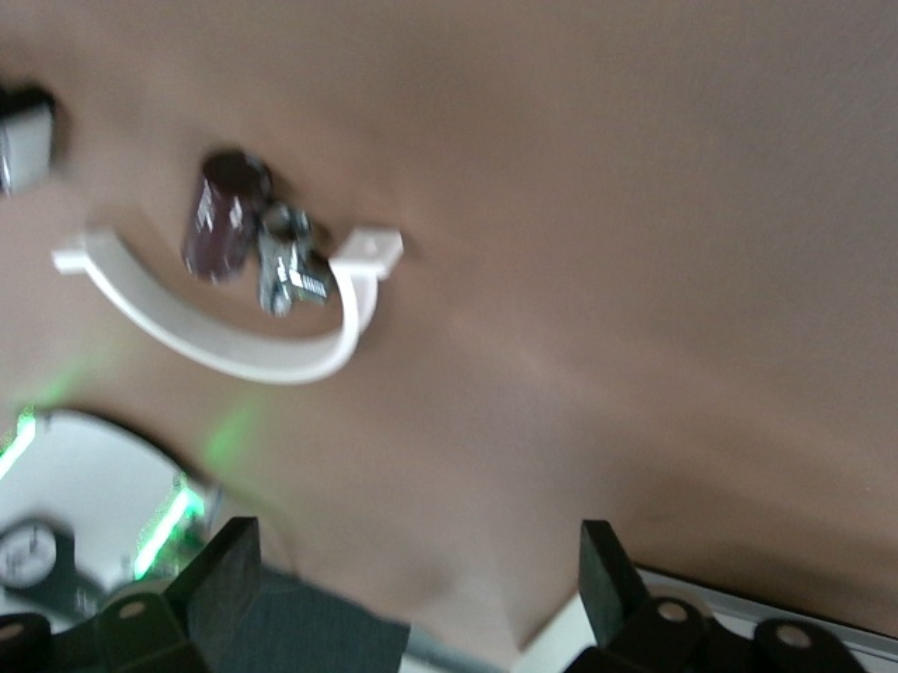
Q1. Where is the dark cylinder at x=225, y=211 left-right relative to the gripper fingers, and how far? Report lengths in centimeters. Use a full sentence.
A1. For the fingers to line up with the dark cylinder at x=225, y=211, the hand should shift 8.5 cm left.

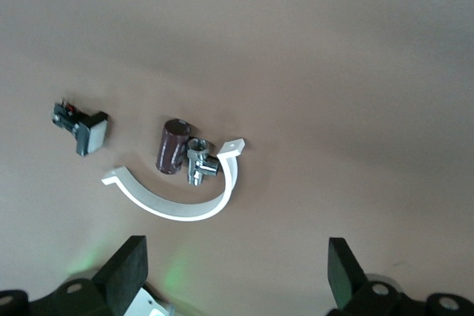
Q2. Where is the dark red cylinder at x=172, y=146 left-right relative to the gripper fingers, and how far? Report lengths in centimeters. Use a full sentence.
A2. For the fingers to line up with the dark red cylinder at x=172, y=146, the hand should shift 8.3 cm left.

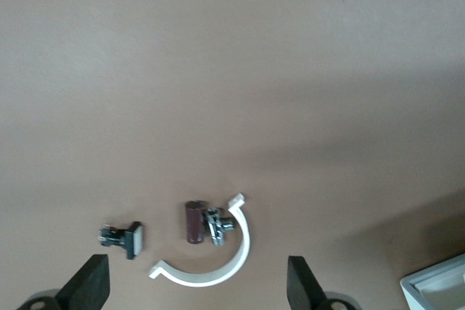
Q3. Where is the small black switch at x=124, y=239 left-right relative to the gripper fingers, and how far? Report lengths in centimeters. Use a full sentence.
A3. For the fingers to line up with the small black switch at x=124, y=239, the hand should shift 13.1 cm left.

